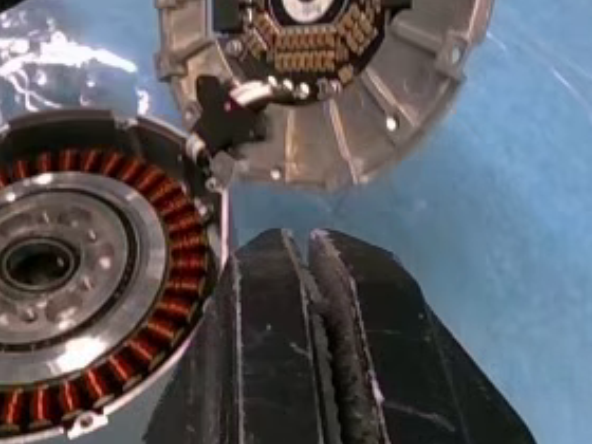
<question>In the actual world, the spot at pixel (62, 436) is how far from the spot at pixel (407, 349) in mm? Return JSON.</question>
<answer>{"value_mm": 104}</answer>
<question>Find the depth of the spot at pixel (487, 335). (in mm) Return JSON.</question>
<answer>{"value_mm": 197}</answer>
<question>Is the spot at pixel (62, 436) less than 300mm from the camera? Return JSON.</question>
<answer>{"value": true}</answer>
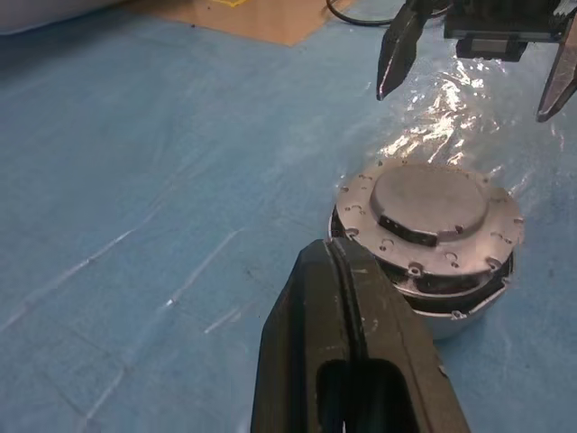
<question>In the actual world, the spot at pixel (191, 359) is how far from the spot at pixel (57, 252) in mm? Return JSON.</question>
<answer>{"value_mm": 117}</answer>
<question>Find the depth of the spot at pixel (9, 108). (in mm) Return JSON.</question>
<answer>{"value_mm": 339}</answer>
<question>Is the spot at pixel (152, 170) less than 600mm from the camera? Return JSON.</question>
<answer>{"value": true}</answer>
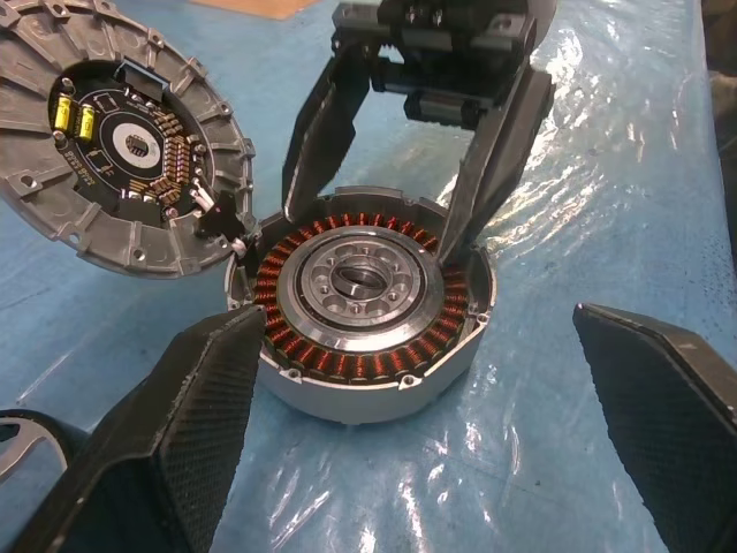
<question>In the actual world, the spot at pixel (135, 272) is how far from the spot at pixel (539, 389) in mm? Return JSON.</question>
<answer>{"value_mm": 138}</answer>
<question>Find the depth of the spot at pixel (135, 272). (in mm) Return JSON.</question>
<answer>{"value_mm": 129}</answer>
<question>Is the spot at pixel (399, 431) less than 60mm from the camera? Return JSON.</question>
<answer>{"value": false}</answer>
